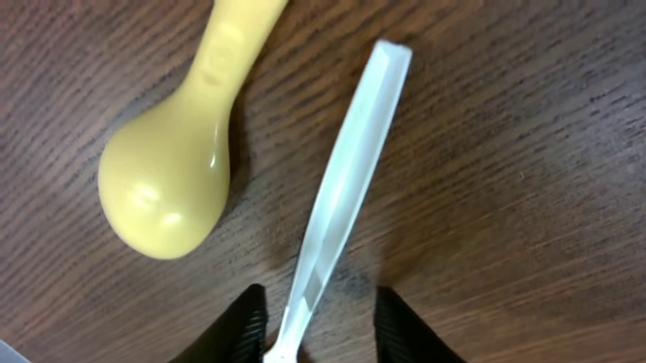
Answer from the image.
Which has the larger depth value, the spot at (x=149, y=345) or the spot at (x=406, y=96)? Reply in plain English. That would be the spot at (x=149, y=345).
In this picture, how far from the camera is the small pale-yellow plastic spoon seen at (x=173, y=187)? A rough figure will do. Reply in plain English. Depth: 8 centimetres.
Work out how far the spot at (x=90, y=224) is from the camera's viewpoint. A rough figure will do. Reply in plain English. It's about 10 centimetres away.
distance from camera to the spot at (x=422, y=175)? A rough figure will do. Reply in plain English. It's about 8 centimetres away.
